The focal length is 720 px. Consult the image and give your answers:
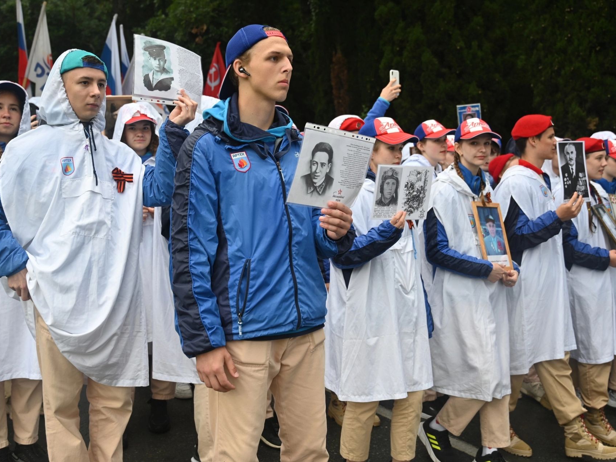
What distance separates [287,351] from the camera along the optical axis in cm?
286

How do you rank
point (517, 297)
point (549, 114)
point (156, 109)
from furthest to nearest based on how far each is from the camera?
1. point (549, 114)
2. point (156, 109)
3. point (517, 297)

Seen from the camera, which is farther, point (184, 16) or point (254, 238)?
point (184, 16)

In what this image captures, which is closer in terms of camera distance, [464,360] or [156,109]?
[464,360]

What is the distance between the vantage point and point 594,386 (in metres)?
5.51

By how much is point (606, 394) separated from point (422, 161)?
2.38 metres

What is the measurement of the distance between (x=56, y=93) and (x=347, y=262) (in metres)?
1.81

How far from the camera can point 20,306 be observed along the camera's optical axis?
4637 mm

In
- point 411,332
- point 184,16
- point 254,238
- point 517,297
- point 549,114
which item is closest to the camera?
point 254,238

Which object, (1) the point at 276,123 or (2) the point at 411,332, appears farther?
(2) the point at 411,332

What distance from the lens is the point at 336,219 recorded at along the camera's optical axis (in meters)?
2.76

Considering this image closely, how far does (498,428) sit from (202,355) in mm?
2697

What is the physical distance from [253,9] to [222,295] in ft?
48.4

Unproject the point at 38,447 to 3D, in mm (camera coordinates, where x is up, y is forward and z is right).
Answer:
(-1350, 4455, -1677)

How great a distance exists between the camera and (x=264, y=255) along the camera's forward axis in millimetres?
2717

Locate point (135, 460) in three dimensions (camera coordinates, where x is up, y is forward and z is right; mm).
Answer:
(-1533, 4791, -1155)

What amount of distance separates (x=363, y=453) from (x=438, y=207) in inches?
62.8

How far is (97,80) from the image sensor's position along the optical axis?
3.66 m

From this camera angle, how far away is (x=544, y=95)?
9.64m

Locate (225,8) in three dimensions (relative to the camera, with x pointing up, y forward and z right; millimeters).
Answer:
(5177, 16703, -1915)

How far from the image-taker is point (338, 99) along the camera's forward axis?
1390cm

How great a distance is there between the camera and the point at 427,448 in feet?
15.8

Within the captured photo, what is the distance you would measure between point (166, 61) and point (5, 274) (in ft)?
4.80
